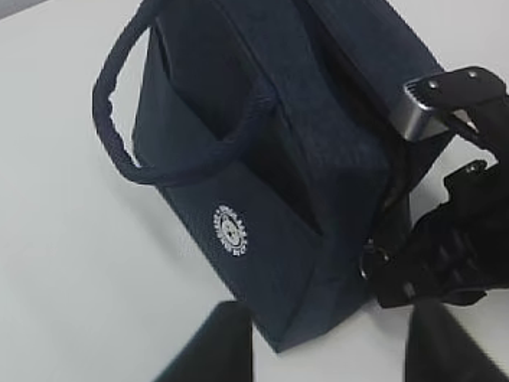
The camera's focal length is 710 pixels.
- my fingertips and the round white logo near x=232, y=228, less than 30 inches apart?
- yes
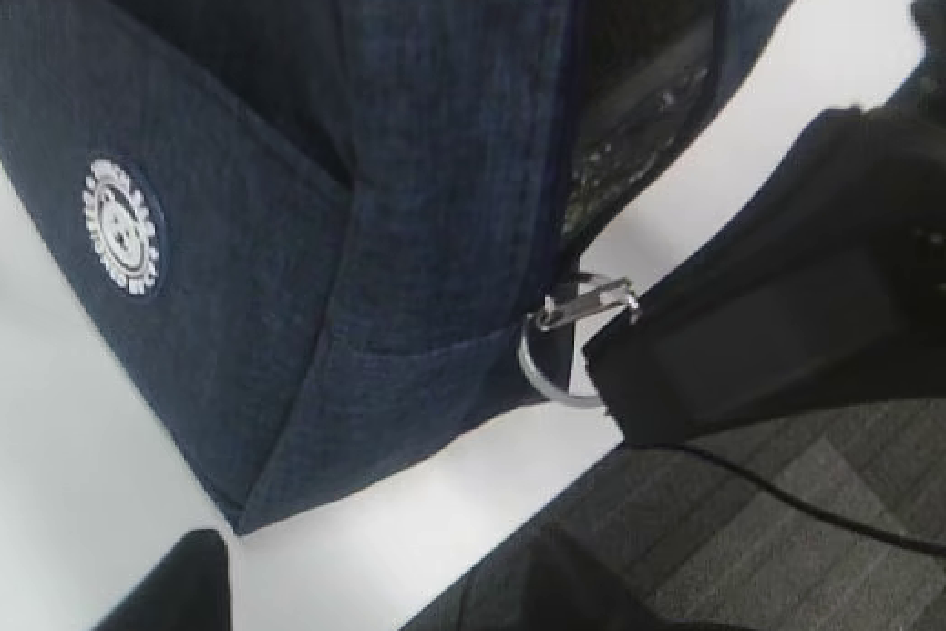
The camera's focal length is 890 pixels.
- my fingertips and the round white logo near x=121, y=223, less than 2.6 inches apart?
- no
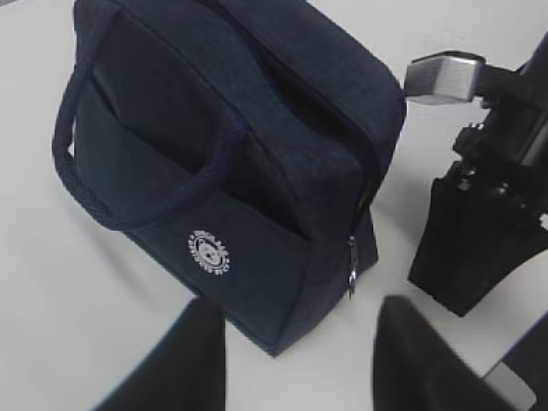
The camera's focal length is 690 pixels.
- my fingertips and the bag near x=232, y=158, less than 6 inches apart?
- no
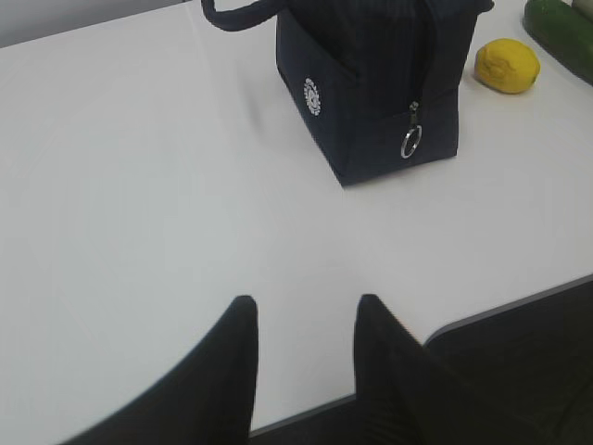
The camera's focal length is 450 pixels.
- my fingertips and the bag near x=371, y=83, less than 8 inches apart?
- no
